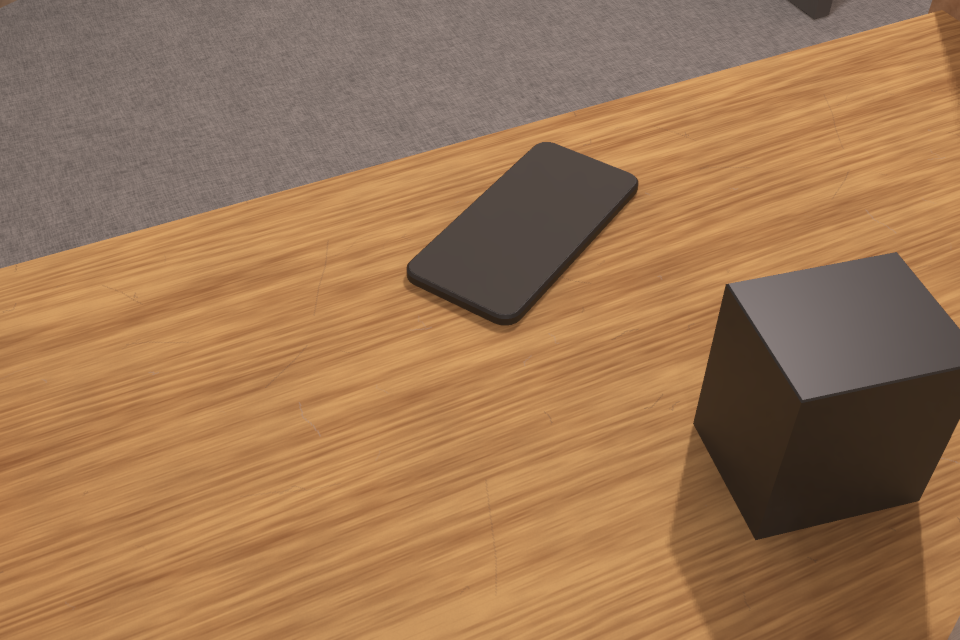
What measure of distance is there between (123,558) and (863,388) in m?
0.328

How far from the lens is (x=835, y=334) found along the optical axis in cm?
46.4

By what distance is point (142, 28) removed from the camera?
196.6 centimetres

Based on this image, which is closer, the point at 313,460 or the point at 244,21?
the point at 313,460

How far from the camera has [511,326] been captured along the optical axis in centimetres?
60.2

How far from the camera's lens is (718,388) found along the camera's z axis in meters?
0.515

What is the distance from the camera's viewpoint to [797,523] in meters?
0.505

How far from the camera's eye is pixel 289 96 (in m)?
1.820

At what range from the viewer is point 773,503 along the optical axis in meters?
0.486

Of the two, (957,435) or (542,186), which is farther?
(542,186)

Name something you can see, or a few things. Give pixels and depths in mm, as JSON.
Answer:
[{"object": "box", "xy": [829, 392], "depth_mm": 441}]

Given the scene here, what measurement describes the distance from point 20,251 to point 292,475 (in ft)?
3.818

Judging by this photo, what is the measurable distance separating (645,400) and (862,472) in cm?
11.7

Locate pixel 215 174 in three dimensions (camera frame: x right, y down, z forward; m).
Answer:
(-0.400, -0.220, 1.669)

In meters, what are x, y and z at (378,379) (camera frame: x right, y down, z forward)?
(-0.053, 0.031, 0.573)

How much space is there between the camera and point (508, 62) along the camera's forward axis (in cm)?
190.3

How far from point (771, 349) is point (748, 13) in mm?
1720

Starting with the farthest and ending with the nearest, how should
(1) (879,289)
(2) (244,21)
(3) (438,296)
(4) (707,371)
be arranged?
(2) (244,21) → (3) (438,296) → (4) (707,371) → (1) (879,289)
